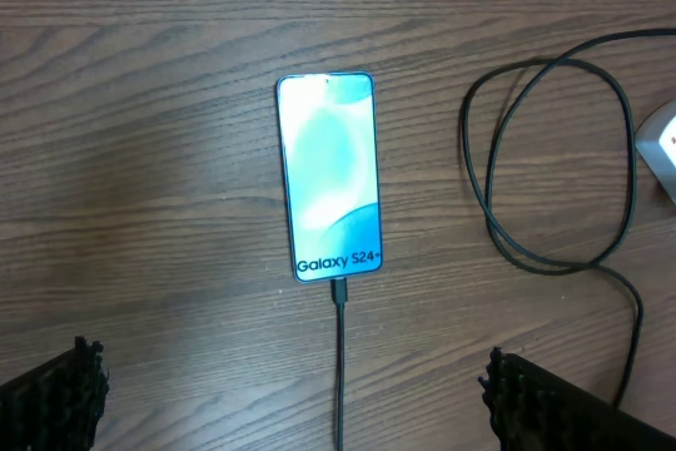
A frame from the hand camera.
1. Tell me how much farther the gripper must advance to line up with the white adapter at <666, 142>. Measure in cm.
29.4 centimeters
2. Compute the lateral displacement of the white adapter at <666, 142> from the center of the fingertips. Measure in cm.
33.5 centimeters to the right
